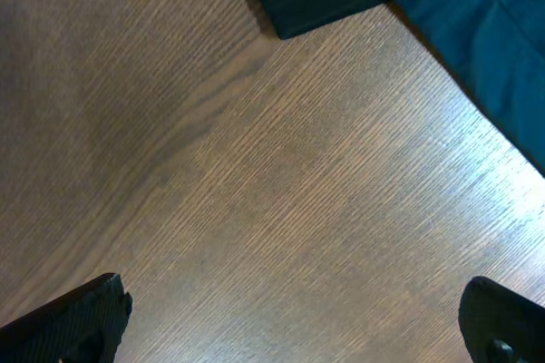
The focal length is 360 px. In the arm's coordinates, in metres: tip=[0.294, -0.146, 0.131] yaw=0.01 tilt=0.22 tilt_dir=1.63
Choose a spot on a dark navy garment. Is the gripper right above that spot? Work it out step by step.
Dark navy garment: pixel (535, 27)
Where the gripper would land: (296, 169)
Gap right in the picture: about 0.141 m
Gap up in the picture: about 0.088 m
Picture right, in the arm's axes = (cos(yaw), sin(yaw)) = (cos(0.01), sin(0.01)) = (1.000, 0.010)
Picture up, in the arm's axes = (-sin(yaw), cos(yaw)) = (-0.010, 1.000)
Move = gap right * picture right + gap up * picture up = 0.141 * (1.000, 0.010) + 0.088 * (-0.010, 1.000) = (0.140, 0.089) m
Target = tip + move = (0.294, -0.146) + (0.140, 0.089) = (0.434, -0.057) m
Length of the move = sqrt(0.140^2 + 0.089^2) = 0.166 m
Lined up (within 0.02 m)? 0.166 >= 0.02, so no
